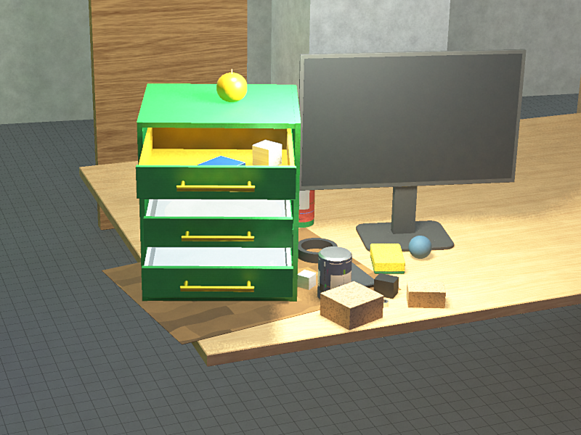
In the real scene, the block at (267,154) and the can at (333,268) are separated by 32 cm, point to point.
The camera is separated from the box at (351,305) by 267 cm.
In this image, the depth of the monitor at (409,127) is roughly 304 cm.
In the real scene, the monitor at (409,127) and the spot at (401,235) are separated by 28 cm, point to point.
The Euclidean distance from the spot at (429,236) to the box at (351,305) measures 53 cm.
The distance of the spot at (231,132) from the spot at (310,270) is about 43 cm.
